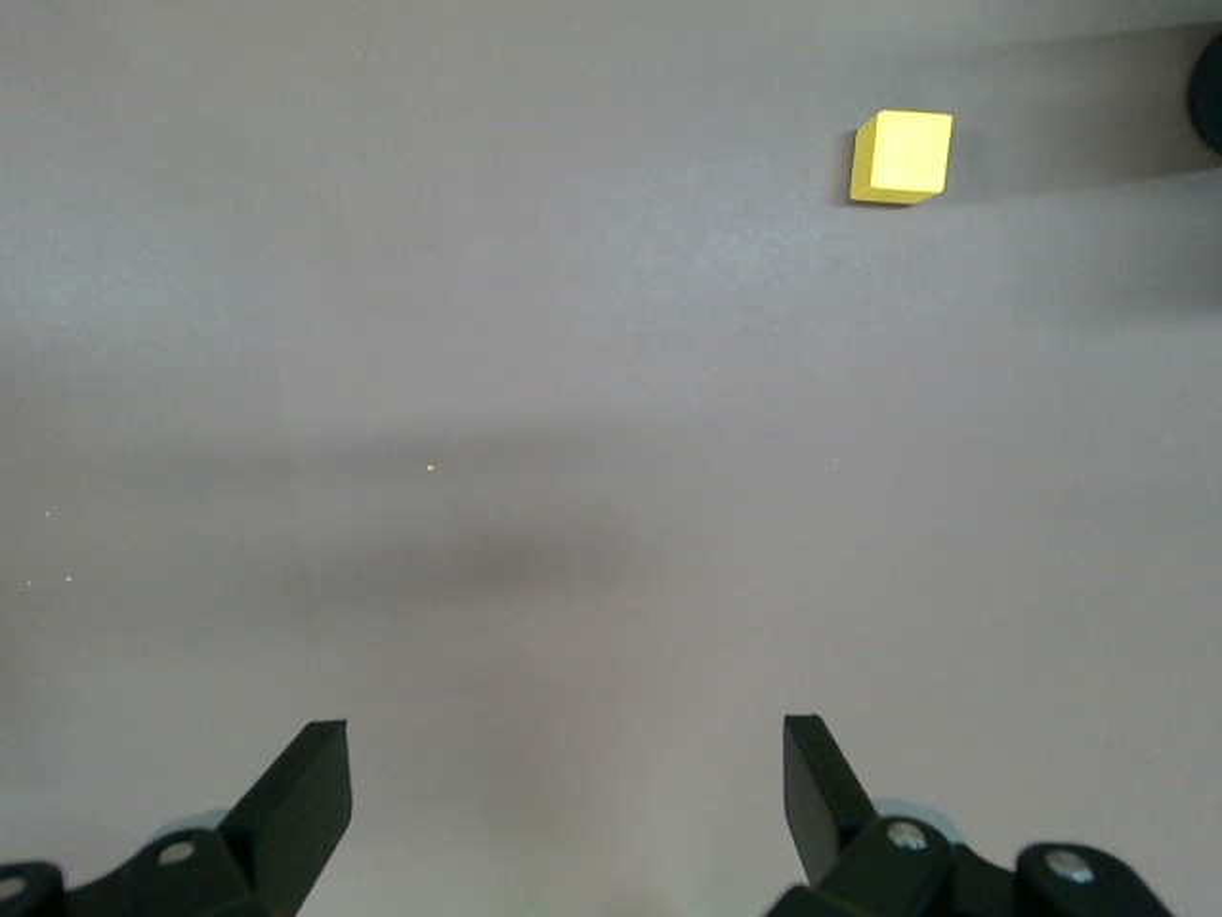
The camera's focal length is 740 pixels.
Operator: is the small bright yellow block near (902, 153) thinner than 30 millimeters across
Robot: No.
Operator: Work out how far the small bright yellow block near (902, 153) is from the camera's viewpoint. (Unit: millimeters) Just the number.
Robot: 486
